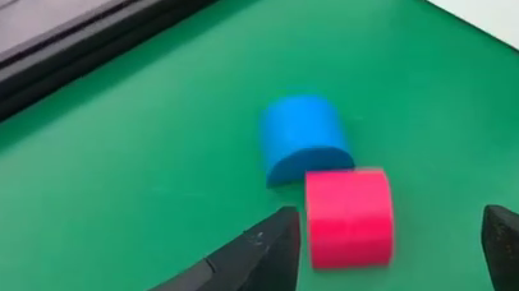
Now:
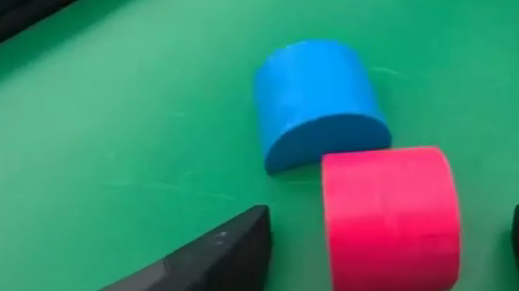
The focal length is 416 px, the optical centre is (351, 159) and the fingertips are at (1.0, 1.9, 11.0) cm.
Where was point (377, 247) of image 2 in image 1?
[340, 234]
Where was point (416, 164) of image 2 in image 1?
[365, 180]
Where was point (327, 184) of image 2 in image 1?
[309, 193]
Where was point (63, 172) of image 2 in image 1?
[117, 181]
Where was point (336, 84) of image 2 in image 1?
[316, 127]
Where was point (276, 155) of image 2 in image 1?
[274, 174]
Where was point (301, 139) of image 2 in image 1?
[291, 164]
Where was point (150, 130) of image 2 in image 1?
[181, 154]
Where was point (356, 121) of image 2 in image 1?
[329, 151]
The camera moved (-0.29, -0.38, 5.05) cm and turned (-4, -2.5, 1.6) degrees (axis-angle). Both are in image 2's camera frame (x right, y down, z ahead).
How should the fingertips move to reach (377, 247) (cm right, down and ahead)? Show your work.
Same point in image 1: (340, 234)
Lens distortion: small
Without the rotation = (340, 234) rotated by (4, 2.5, -1.6) degrees = (360, 204)
Shift in y = 204 - 247 = -43 px
Pixels from centre = 204 - 159 = 45 px
Depth = (focal length * move down - pixels from centre * move ahead) / shift = (416 * (-0.38) - 45 * 5.05) / (-43) = (-158.08 - 227.25) / (-43) = -385.33 / (-43) = 9.0 cm
Right of the camera = (x - centre x) * depth / focal length = (377 - 351) * 9.0 / 416 = 0.6 cm
Down from the camera = (y - centre y) * depth / focal length = (247 - 159) * 9.0 / 416 = 1.9 cm
Offset = (right, down, depth) - fingertips = (0.6, 1.9, 9.0) - (1.0, 1.9, 11.0) = (-0.4, 0.0, -2.0) cm
If I closed now, would that point be between the fingertips? yes
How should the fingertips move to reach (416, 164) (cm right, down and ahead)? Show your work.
Same point in image 1: (365, 180)
Lens distortion: small
Without the rotation = (365, 180) rotated by (4, 2.5, -1.6) degrees = (383, 150)
Shift in x = 383 - 416 = -33 px
Pixels from centre = 383 - 351 = 32 px
Depth = (focal length * move right - pixels from centre * move ahead) / shift = (416 * (-0.29) - 32 * 5.05) / (-33) = (-120.64 - 161.6) / (-33) = -282.24 / (-33) = 8.6 cm
Right of the camera = (x - centre x) * depth / focal length = (416 - 351) * 8.6 / 416 = 1.3 cm
Down from the camera = (y - centre y) * depth / focal length = (164 - 159) * 8.6 / 416 = 0.1 cm
Offset = (right, down, depth) - fingertips = (1.3, 0.1, 8.6) - (1.0, 1.9, 11.0) = (0.3, -1.8, -2.4) cm
If I closed now, would that point be between the fingertips? no
